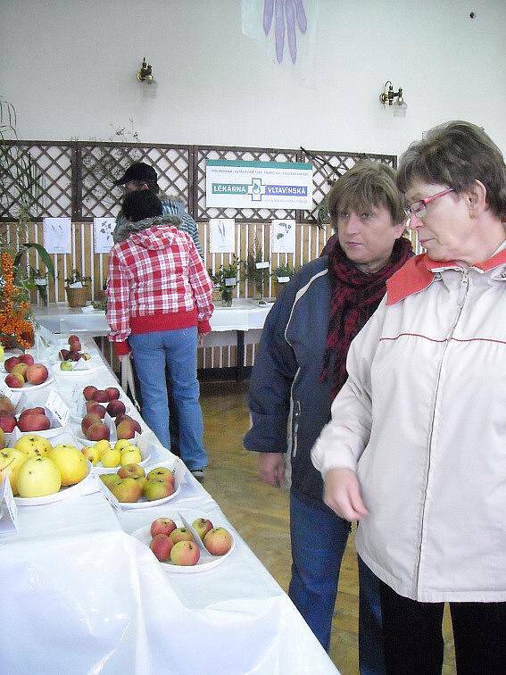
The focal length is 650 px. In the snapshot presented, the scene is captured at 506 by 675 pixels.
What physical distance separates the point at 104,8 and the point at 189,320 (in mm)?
3865

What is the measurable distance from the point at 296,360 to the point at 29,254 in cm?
462

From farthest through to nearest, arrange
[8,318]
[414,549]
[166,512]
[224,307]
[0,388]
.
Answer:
[224,307], [8,318], [0,388], [166,512], [414,549]

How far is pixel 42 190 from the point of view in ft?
18.5

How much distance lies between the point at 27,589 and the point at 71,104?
5.44 meters

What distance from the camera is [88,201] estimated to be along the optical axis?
5781mm

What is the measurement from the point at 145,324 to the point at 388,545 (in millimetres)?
2180

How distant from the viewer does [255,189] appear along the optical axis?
6172mm

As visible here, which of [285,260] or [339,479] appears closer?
[339,479]

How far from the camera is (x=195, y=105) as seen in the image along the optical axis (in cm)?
597

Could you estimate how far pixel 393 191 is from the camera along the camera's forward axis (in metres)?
1.49

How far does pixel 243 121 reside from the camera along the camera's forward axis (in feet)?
20.1

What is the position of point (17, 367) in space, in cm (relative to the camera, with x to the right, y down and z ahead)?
(-87, 11, 240)

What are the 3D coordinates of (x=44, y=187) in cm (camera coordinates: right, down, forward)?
(-181, -130, 566)

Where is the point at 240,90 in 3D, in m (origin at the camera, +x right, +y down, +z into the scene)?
(-0.12, -2.30, 6.09)

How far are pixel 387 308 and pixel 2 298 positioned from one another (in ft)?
6.88

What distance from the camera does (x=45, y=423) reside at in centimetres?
162

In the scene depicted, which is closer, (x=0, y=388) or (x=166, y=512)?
(x=166, y=512)

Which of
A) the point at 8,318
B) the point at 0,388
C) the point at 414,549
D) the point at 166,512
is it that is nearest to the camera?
the point at 414,549

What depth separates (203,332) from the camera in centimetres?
337

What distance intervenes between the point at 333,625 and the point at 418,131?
5.63 meters

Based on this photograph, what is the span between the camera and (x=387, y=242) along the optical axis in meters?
1.50
